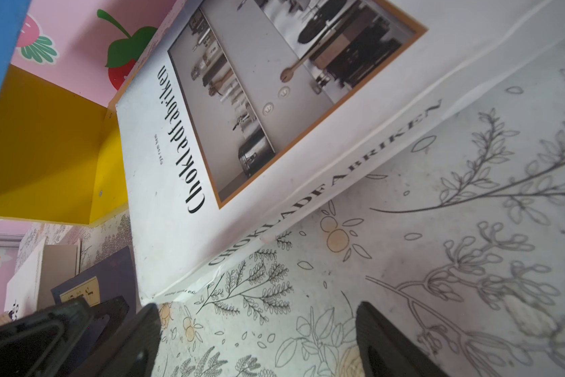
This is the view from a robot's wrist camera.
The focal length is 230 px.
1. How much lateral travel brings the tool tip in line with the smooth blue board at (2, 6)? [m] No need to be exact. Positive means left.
+0.10
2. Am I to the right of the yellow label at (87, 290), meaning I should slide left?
Yes
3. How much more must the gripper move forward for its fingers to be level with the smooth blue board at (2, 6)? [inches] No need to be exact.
2
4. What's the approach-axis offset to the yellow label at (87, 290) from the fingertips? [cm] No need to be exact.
12
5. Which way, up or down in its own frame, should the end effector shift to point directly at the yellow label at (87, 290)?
down
